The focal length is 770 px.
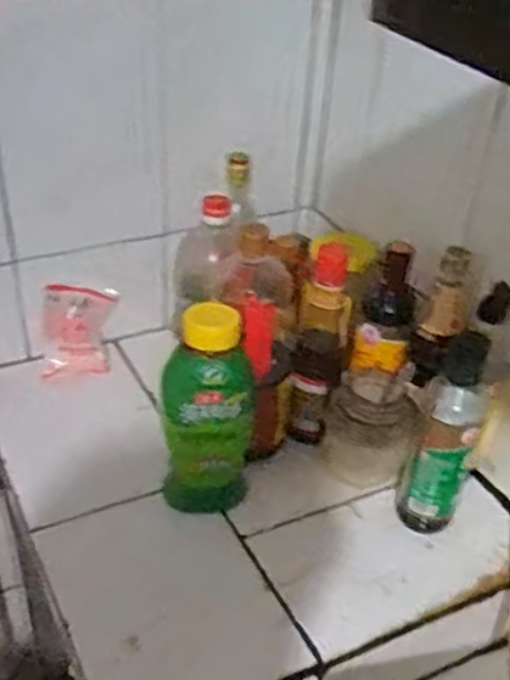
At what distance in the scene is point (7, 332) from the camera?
3.441 ft

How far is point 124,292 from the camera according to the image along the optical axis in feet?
3.621

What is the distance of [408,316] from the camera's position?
91.6 cm

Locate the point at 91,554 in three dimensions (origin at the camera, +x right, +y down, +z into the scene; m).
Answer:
(-0.172, 0.227, 0.792)

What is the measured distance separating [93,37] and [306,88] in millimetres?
292

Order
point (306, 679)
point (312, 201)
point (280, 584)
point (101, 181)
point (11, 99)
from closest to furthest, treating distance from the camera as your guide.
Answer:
point (306, 679) < point (280, 584) < point (11, 99) < point (101, 181) < point (312, 201)

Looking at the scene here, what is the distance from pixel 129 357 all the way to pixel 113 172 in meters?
0.261

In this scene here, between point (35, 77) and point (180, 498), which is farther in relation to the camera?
point (35, 77)

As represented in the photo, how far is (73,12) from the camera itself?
0.915m

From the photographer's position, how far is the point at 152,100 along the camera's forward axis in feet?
3.286

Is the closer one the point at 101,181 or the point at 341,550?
the point at 341,550

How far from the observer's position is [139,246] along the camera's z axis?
108.8 centimetres

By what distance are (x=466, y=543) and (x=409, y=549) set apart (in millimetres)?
70

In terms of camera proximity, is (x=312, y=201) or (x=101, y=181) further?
(x=312, y=201)

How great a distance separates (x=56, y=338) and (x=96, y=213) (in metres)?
0.183

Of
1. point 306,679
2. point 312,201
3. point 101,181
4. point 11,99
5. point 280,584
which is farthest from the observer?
point 312,201

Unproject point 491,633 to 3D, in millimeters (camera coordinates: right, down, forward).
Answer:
(276, 344, 877)

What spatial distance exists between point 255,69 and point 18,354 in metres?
0.493

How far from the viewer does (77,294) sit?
1.081m

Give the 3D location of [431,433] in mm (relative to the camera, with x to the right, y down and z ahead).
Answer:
(189, 103, 827)

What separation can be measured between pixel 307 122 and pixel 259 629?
68.9 centimetres

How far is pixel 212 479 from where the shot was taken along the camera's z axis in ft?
2.751

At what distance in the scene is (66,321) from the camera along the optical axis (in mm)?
1083
